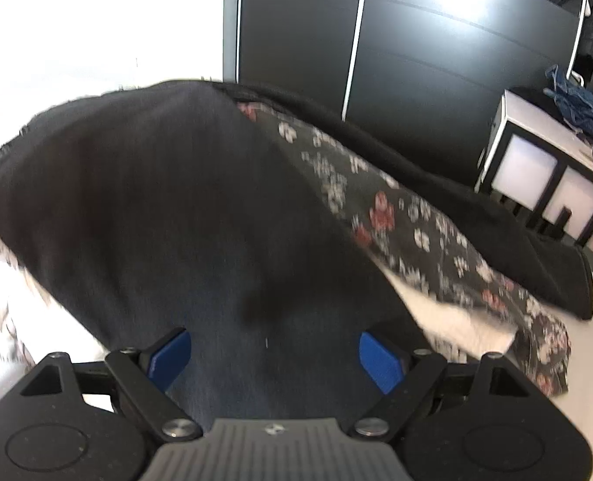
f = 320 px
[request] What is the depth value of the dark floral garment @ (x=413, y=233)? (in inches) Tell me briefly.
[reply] Maybe 11in.
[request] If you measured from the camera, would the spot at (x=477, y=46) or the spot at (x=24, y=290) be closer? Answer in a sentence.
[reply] The spot at (x=24, y=290) is nearer.
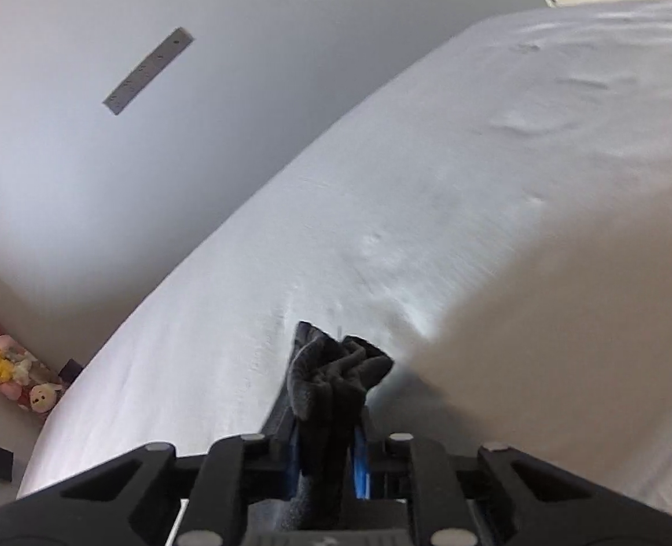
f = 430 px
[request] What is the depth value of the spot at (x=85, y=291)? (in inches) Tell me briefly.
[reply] Maybe 70in.
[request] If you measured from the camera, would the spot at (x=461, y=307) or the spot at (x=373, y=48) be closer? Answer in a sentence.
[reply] The spot at (x=461, y=307) is nearer.
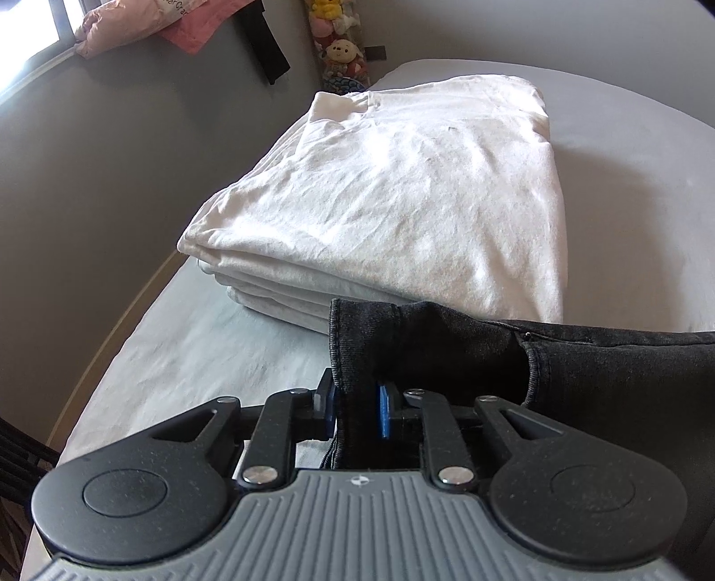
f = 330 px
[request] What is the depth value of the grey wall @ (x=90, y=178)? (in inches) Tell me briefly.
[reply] Maybe 28in.
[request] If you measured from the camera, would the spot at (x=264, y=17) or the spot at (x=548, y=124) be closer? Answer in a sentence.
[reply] The spot at (x=548, y=124) is nearer.
